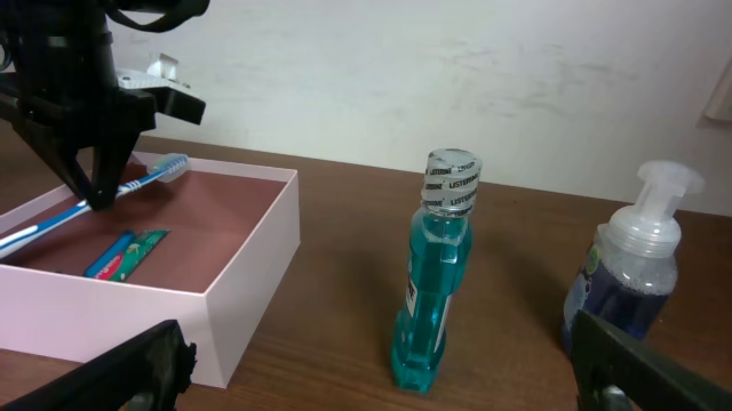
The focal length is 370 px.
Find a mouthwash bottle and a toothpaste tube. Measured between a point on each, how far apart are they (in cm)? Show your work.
Mouthwash bottle: pixel (440, 240), depth: about 21.2 cm
Toothpaste tube: pixel (118, 263), depth: about 35.7 cm
Gap across the image: about 28.4 cm
Depth gap = 35.7 - 21.2 = 14.5 cm
Distance = sqrt(gap across the image^2 + depth gap^2) = sqrt(28.4^2 + 14.5^2) = 31.9 cm
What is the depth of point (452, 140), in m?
0.594
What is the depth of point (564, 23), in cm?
48.7
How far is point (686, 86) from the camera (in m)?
0.492
